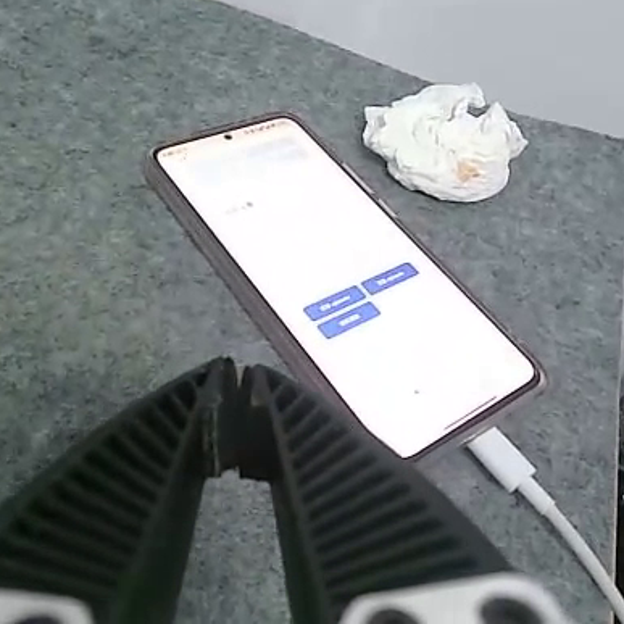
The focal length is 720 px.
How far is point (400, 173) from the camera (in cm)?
31.1
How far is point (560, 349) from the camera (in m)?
0.27
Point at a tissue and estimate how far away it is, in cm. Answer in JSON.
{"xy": [445, 152], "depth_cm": 31.6}
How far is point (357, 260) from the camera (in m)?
0.27
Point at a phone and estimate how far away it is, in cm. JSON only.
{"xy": [357, 305], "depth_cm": 25.2}
